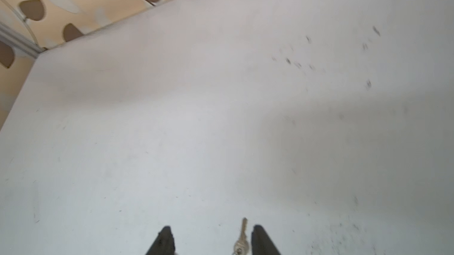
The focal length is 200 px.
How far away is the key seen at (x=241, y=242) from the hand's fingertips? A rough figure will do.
About 2 cm
